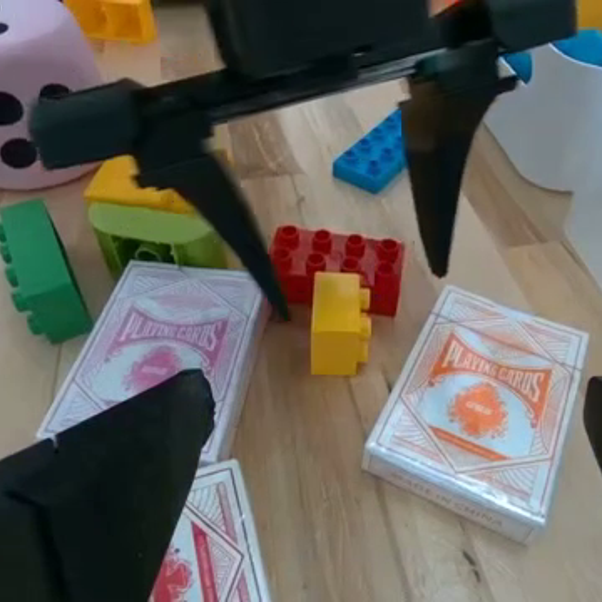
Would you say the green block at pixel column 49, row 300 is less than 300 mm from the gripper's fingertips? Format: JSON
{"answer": true}
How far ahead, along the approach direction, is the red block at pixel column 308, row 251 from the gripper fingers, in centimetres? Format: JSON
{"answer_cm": 15.7}
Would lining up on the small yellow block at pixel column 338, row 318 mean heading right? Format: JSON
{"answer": false}
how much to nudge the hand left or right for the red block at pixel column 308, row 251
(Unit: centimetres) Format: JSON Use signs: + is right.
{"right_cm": -3.0}
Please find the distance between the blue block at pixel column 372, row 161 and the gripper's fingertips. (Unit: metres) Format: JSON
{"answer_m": 0.235}
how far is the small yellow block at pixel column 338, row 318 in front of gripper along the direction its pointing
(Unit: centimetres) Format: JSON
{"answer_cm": 10.5}
